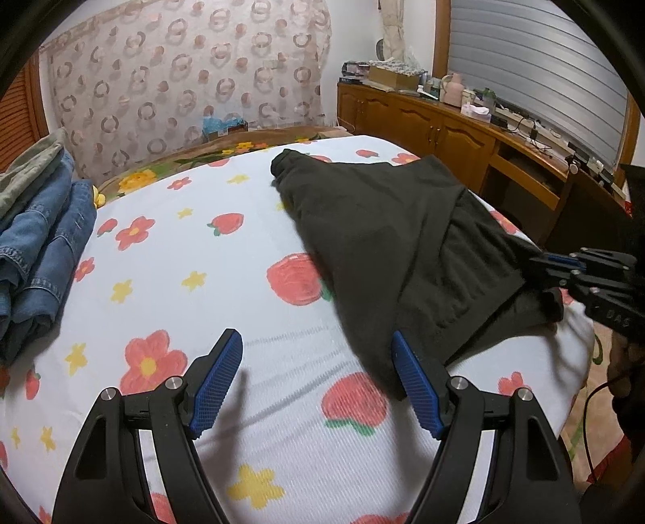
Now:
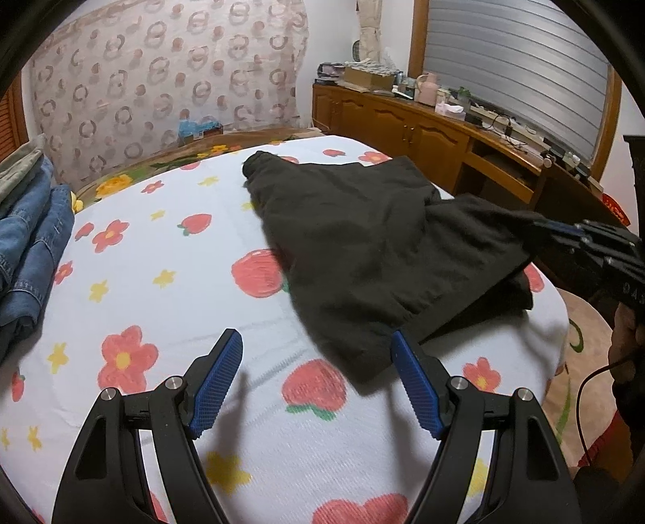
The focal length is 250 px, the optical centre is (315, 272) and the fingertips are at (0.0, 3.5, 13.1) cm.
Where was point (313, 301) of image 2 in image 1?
[351, 309]
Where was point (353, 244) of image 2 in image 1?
[388, 247]
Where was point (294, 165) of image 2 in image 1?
[325, 164]
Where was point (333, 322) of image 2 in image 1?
[369, 331]
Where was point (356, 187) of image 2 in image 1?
[389, 188]
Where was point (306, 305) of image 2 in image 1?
[345, 314]
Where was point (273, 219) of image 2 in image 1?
[309, 221]
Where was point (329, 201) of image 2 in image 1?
[362, 202]
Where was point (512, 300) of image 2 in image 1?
[544, 312]
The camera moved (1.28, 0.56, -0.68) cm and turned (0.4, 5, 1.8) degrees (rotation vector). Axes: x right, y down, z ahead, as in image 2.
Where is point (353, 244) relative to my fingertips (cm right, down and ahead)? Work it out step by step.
Match in image 1: (388, 247)
Lens distortion: too large to triangulate
Depth ≈ 15.9 cm
Right of the camera = (x - centre x) * depth / focal length = (353 - 315) * 15.9 / 250 = 2.4 cm
Down from the camera = (y - centre y) * depth / focal length = (244 - 272) * 15.9 / 250 = -1.8 cm
Offset = (right, down, depth) - fingertips = (2.4, -1.8, 15.9) - (0.0, 3.5, 13.1) = (2.4, -5.3, 2.8) cm
Would the fingertips close on that exact spot? no
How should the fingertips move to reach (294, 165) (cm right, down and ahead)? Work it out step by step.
Match in image 1: (325, 164)
Lens distortion: too large to triangulate
Depth ≈ 24.3 cm
Right of the camera ≈ -2.2 cm
Down from the camera ≈ -11.2 cm
Offset = (right, down, depth) - fingertips = (-2.2, -11.2, 24.3) - (0.0, 3.5, 13.1) = (-2.2, -14.7, 11.2) cm
Would the fingertips close on that exact spot? no
